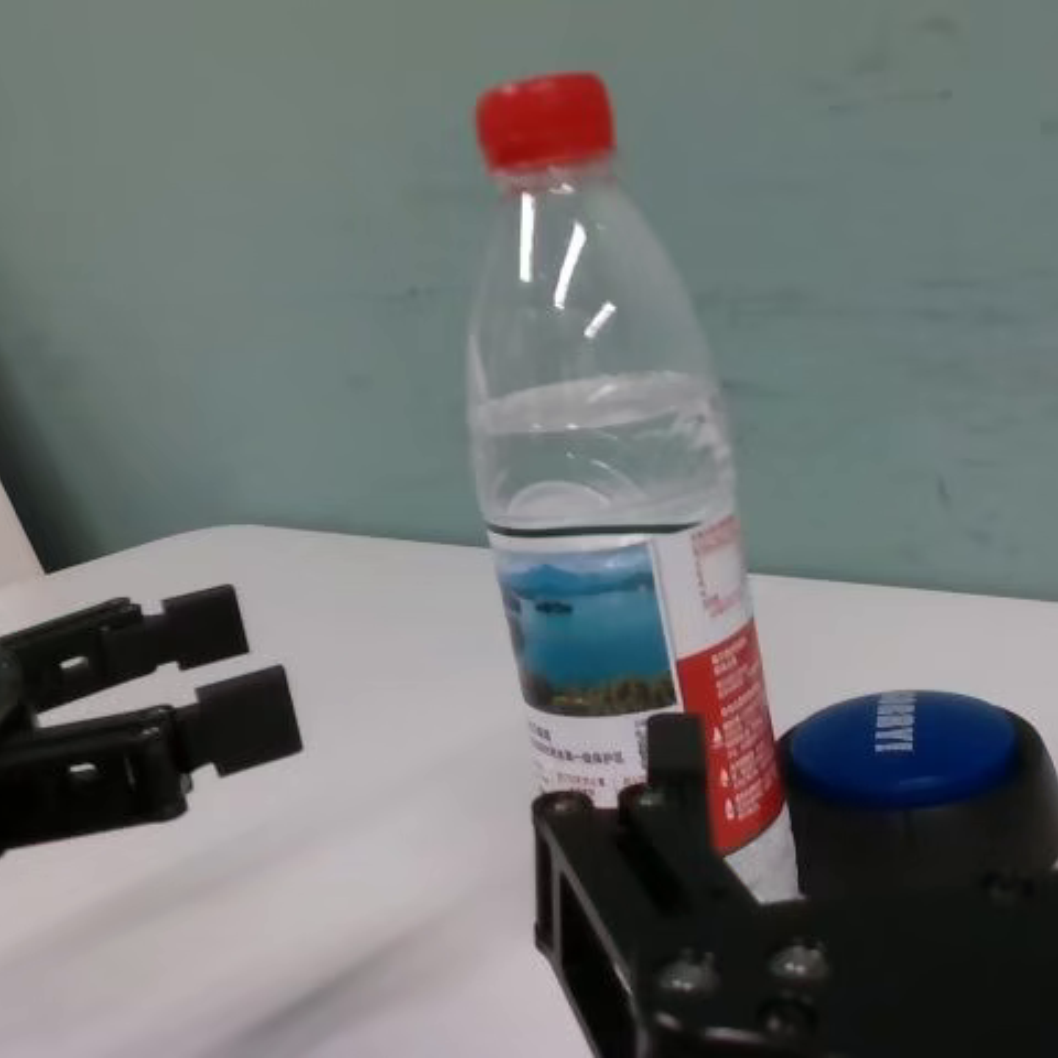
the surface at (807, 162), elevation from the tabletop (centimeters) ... 20
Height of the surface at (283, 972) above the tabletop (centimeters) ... 0
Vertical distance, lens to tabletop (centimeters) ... 20
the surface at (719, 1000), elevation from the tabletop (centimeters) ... 14
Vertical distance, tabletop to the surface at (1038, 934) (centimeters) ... 14
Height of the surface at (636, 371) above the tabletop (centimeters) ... 16
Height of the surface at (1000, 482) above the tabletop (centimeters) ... 5
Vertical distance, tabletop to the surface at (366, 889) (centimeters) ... 0
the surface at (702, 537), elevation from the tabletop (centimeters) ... 12
